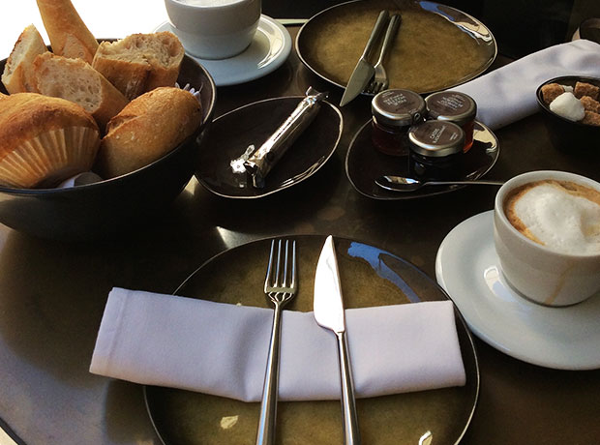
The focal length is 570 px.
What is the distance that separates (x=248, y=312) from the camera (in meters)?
0.46

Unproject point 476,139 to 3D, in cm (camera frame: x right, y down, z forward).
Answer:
(21, -10, 67)

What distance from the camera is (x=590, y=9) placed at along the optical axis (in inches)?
53.1

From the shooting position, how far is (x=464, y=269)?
1.66 ft

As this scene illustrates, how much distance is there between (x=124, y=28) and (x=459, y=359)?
123 centimetres

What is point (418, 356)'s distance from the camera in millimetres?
416

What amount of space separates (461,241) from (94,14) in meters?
1.32

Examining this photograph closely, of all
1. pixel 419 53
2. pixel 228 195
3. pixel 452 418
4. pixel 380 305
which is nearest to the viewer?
pixel 452 418

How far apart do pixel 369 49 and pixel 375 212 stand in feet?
1.11

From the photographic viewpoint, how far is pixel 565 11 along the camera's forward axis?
1386 millimetres

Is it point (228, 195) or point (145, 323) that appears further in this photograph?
point (228, 195)

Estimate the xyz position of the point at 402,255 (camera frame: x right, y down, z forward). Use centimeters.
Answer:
(10, 3, 55)

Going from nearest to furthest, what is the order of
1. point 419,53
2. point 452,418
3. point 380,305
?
point 452,418, point 380,305, point 419,53

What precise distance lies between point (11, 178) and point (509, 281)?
0.43 m

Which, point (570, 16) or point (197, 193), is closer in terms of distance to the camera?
point (197, 193)

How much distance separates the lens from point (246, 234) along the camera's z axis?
582 mm

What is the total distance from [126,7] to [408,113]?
1151mm

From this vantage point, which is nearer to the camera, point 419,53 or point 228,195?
point 228,195

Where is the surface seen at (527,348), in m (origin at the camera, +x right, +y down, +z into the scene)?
(0.17, 0.10, 0.43)

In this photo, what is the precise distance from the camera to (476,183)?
557 mm

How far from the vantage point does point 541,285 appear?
0.45 m

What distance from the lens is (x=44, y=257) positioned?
0.57 metres

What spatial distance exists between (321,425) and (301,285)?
13cm
